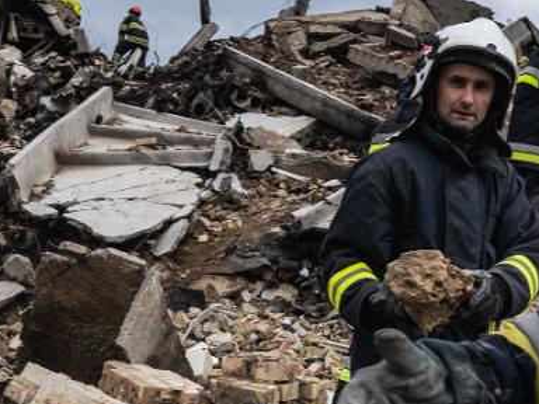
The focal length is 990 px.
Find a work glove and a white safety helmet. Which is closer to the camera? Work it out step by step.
Work glove: pixel (404, 403), depth ≈ 140.5 cm
White safety helmet: pixel (470, 51), depth ≈ 214.8 cm
Depths: 140.5 < 214.8
Closer: work glove
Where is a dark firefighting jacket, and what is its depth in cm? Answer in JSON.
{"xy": [442, 220], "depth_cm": 211.0}
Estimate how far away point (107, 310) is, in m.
2.861
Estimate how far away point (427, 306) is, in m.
1.860
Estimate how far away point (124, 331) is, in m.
2.817
